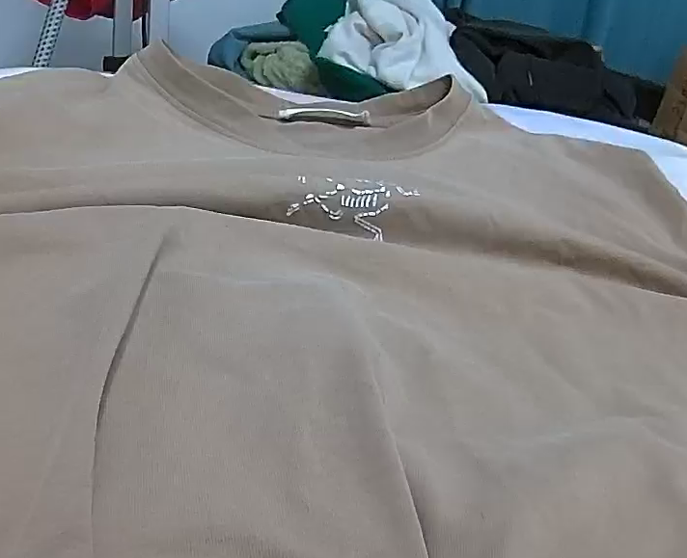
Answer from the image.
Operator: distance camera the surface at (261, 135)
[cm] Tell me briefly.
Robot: 41 cm from the camera.
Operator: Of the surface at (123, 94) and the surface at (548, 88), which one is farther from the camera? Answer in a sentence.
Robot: The farther one is the surface at (548, 88).
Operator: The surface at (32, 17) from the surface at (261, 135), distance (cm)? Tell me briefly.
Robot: ~120 cm
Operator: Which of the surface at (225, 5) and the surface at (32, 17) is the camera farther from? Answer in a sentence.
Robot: It would be the surface at (225, 5).
